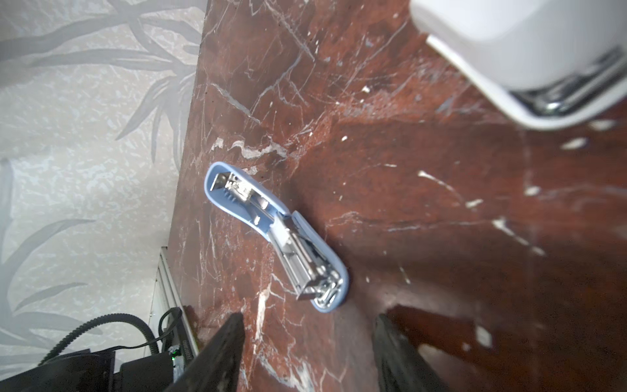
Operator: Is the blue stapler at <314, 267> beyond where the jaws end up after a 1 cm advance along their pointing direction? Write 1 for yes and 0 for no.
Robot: 1
